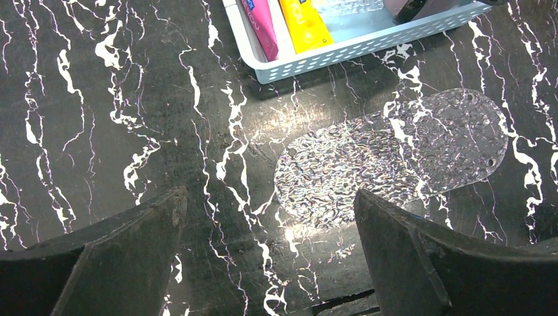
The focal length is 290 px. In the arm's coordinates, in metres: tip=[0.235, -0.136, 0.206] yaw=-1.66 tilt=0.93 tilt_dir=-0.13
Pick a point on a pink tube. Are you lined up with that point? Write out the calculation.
Pink tube: at (258, 19)
Where the gripper would land if it went straight down: (263, 183)
Gap right in the picture ≈ -0.007 m
Gap up in the picture ≈ 0.177 m
Picture right, in the arm's axes = (cos(yaw), sin(yaw)) = (cos(-1.66), sin(-1.66)) = (-0.089, -0.996)
Picture up, in the arm's axes = (-sin(yaw), cos(yaw)) = (0.996, -0.089)
Move = gap right * picture right + gap up * picture up = -0.007 * (-0.089, -0.996) + 0.177 * (0.996, -0.089) = (0.177, -0.009) m
Goal = tip + move = (0.235, -0.136) + (0.177, -0.009) = (0.412, -0.145) m
Length of the move = sqrt(0.177^2 + (-0.009)^2) = 0.177 m
Lined up (within 0.02 m)? 0.177 >= 0.02, so no
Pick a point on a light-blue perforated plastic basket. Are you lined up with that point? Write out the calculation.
Light-blue perforated plastic basket: at (370, 36)
Where the gripper would land if it went straight down: (263, 183)
Gap right in the picture ≈ 0.096 m
Gap up in the picture ≈ 0.138 m
Picture right, in the arm's axes = (cos(yaw), sin(yaw)) = (cos(-1.66), sin(-1.66)) = (-0.089, -0.996)
Picture up, in the arm's axes = (-sin(yaw), cos(yaw)) = (0.996, -0.089)
Move = gap right * picture right + gap up * picture up = 0.096 * (-0.089, -0.996) + 0.138 * (0.996, -0.089) = (0.129, -0.108) m
Goal = tip + move = (0.235, -0.136) + (0.129, -0.108) = (0.364, -0.244) m
Length of the move = sqrt(0.129^2 + (-0.108)^2) = 0.168 m
Lined up (within 0.02 m)? 0.168 >= 0.02, so no
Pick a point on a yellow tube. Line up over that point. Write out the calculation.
Yellow tube: at (310, 36)
Where the gripper would land if it went straight down: (263, 183)
Gap right in the picture ≈ 0.053 m
Gap up in the picture ≈ 0.169 m
Picture right, in the arm's axes = (cos(yaw), sin(yaw)) = (cos(-1.66), sin(-1.66)) = (-0.089, -0.996)
Picture up, in the arm's axes = (-sin(yaw), cos(yaw)) = (0.996, -0.089)
Move = gap right * picture right + gap up * picture up = 0.053 * (-0.089, -0.996) + 0.169 * (0.996, -0.089) = (0.164, -0.068) m
Goal = tip + move = (0.235, -0.136) + (0.164, -0.068) = (0.399, -0.204) m
Length of the move = sqrt(0.164^2 + (-0.068)^2) = 0.178 m
Already lined up (within 0.02 m)? 0.178 >= 0.02, so no
